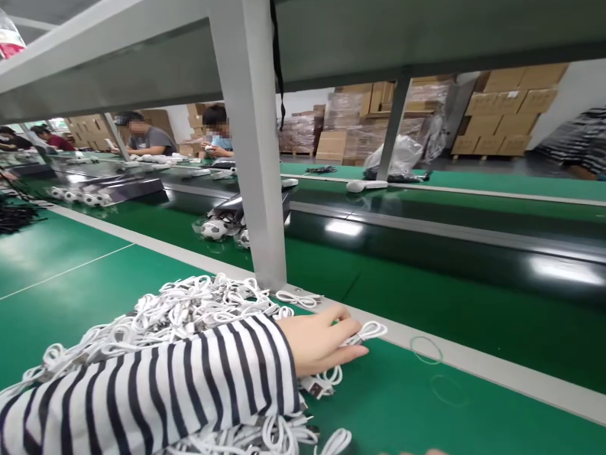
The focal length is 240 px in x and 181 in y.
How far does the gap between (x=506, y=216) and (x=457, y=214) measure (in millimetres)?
126

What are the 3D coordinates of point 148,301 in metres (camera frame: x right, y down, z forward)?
(-0.207, 0.132, 0.302)

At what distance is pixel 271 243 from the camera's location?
335 mm

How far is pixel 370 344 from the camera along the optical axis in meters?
0.322

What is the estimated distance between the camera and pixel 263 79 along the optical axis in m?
0.223

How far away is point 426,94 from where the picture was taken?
172.13 inches

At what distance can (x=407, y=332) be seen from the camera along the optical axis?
13.48 inches

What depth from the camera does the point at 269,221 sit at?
0.308 meters

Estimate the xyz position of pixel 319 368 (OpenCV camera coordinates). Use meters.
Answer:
(0.015, 0.179, 0.233)

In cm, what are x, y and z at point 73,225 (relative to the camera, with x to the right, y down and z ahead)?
(-73.5, -0.9, 69.6)

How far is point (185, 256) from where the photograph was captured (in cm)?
50.2

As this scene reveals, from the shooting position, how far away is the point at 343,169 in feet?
4.347

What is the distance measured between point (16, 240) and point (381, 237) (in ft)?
4.253

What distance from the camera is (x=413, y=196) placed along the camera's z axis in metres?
1.062
